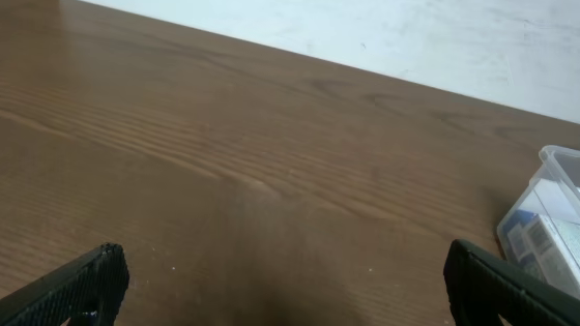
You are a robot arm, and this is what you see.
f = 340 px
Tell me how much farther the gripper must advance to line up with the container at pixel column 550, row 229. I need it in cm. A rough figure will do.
14cm.
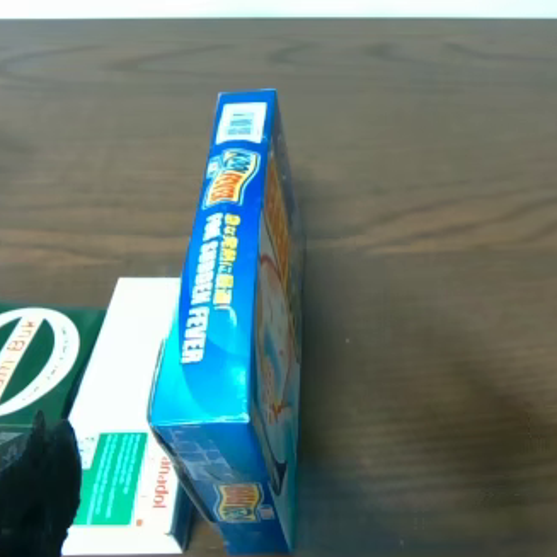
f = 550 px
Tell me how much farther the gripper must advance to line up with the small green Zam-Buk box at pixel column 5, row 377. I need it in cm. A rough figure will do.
12cm.
